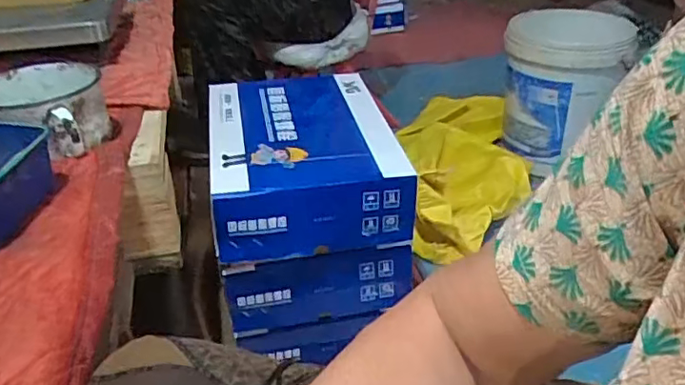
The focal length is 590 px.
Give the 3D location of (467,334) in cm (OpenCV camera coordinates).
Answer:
(7.5, 8.6, 35.4)

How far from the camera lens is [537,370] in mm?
361

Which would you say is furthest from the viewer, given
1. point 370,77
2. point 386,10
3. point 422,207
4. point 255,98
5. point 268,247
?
point 386,10

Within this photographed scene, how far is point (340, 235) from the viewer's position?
0.857 meters

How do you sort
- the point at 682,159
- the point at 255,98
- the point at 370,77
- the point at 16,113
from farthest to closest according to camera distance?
the point at 370,77 → the point at 255,98 → the point at 16,113 → the point at 682,159

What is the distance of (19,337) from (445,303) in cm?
32.8

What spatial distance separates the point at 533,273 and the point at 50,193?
50.1 cm

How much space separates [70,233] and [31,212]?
0.162 feet

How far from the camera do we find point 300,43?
1.664m

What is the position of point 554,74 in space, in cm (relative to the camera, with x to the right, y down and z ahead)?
(51.4, -28.4, 142.7)

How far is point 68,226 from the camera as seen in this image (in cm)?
57.8

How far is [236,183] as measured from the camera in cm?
81.3

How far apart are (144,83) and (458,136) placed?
38.64 inches

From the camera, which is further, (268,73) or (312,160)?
(268,73)

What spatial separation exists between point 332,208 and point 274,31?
0.923 meters

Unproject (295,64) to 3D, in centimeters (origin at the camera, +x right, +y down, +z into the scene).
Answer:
(-13.6, -37.4, 171.9)

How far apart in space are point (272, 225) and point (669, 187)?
62.6cm

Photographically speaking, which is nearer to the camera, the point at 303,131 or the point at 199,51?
the point at 303,131

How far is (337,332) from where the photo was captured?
3.229 feet

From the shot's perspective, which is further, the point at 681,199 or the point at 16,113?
the point at 16,113

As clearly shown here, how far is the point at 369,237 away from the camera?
0.869 metres

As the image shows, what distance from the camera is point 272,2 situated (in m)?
1.528

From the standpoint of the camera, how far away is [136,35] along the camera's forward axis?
3.544 ft
